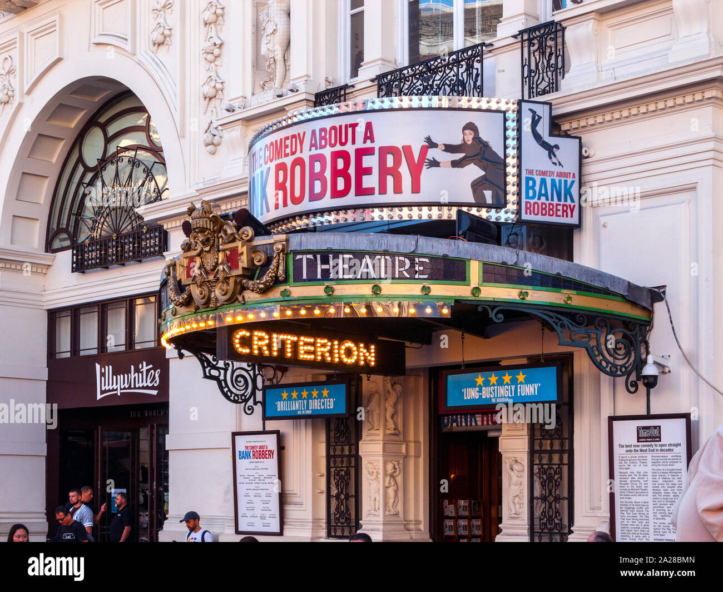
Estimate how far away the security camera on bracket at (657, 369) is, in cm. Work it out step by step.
Opposite edges: (650, 353), (650, 389)
Actual size ≈ 34.8 cm
Size in the image = 389 - 353 = 36 px
Focal length ≈ 1020 px
Depth = focal length * actual size / size in the image = 1020 * 34.8 / 36 = 986.0 cm
